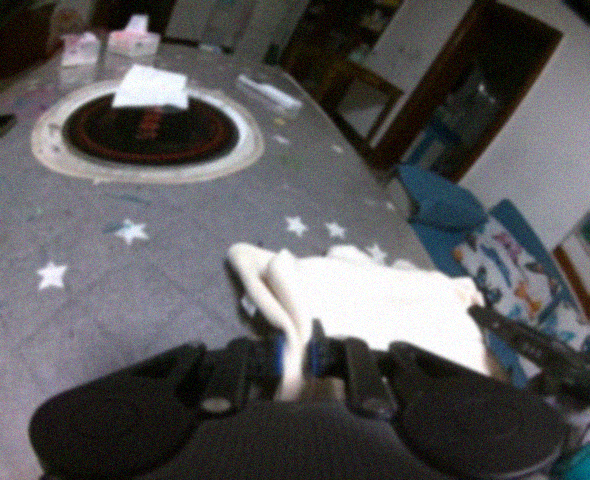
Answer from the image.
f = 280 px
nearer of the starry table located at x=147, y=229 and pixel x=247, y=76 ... starry table located at x=147, y=229
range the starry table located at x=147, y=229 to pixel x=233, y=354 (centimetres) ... 13.6
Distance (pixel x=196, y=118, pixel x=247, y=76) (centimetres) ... 27.1
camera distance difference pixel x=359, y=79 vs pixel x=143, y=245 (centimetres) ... 159.3
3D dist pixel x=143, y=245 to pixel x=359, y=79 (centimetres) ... 219.7
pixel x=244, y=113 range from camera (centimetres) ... 38.1
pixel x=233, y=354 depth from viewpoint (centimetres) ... 8.9
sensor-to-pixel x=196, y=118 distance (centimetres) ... 32.3
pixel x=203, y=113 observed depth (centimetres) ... 33.9
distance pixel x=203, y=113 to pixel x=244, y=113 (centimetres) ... 6.9
